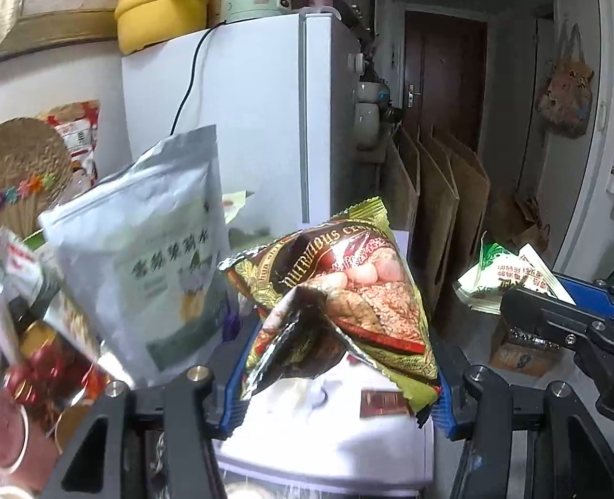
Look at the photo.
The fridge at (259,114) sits 49.3 centimetres from the camera.
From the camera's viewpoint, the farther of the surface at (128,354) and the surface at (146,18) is the surface at (146,18).
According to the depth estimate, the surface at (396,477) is 22.6 centimetres from the camera.
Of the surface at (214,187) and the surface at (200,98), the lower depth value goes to the surface at (214,187).
